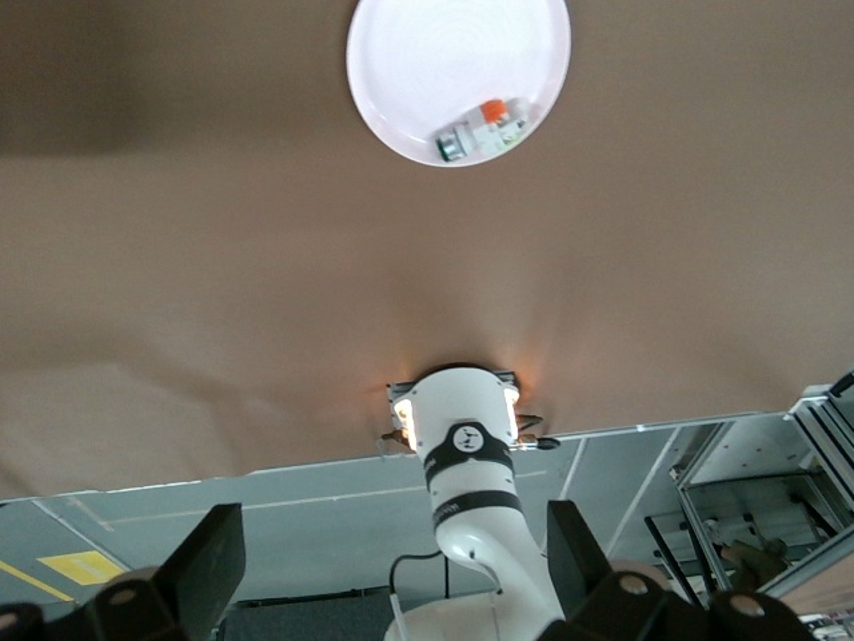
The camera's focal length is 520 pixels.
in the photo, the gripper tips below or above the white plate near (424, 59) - Below.
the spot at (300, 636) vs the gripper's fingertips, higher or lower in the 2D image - Lower.
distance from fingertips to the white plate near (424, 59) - 0.392 meters.
